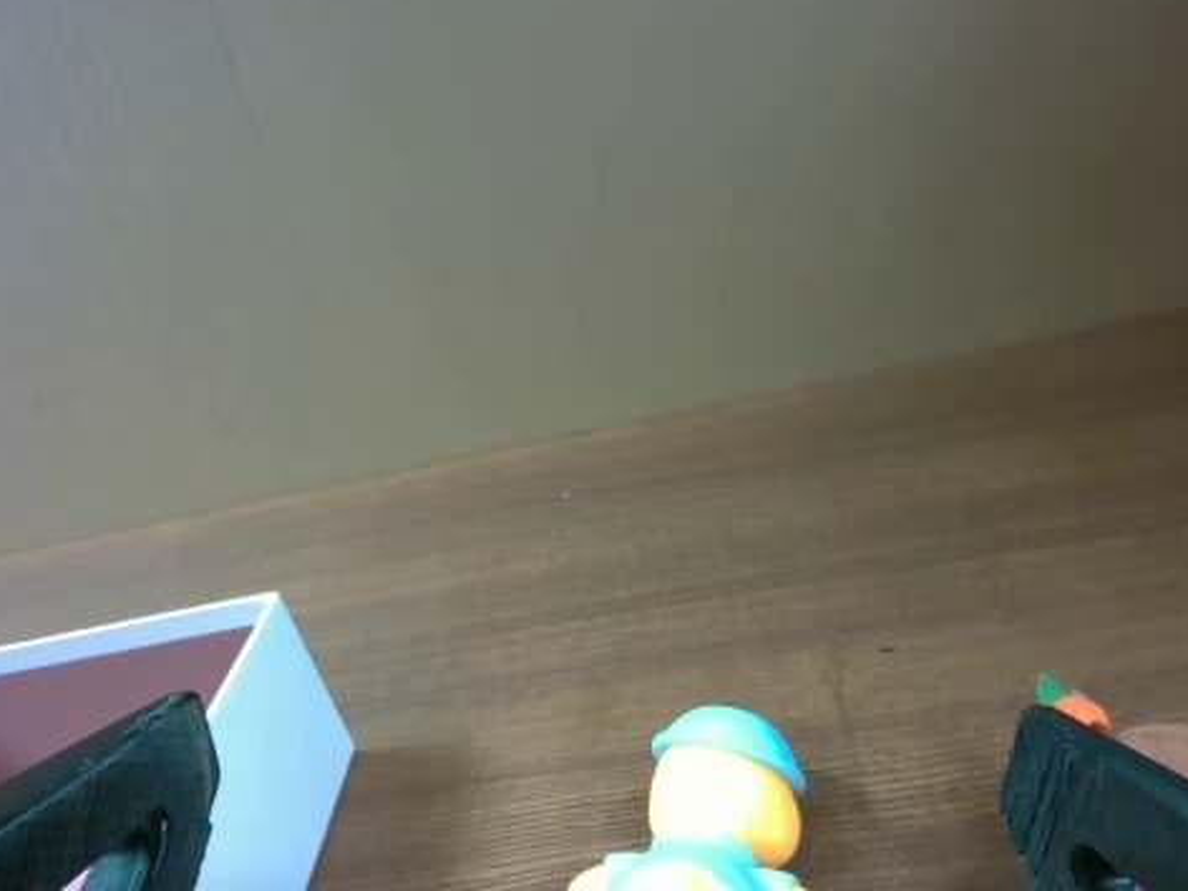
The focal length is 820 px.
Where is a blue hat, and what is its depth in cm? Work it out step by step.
Pixel: (728, 728)
Edges: (670, 726), (794, 758)
Size in the image = √((794 − 670)² + (758 − 726)²) = 128 px
Actual size ≈ 4.4 cm
Depth = focal length × actual size ÷ size in the image = 820 × 4.4 ÷ 128 = 28.2 cm
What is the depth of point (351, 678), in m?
0.42
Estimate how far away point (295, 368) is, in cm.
61.2
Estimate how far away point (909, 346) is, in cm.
61.5
